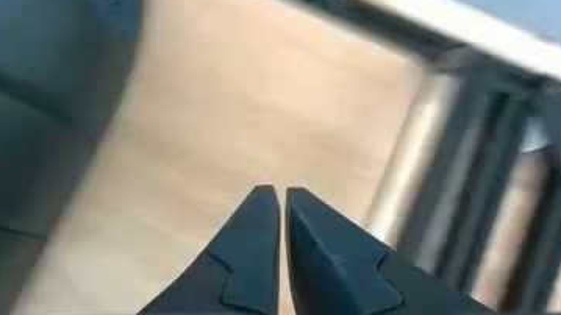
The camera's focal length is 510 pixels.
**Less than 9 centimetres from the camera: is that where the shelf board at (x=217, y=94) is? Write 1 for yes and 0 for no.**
0

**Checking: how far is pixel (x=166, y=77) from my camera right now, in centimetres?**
about 16 centimetres

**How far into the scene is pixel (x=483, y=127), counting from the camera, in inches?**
about 14 inches

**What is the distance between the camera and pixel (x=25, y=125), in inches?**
about 5 inches

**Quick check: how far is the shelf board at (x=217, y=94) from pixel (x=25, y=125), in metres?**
about 0.06 metres

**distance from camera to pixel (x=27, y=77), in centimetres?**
about 12 centimetres

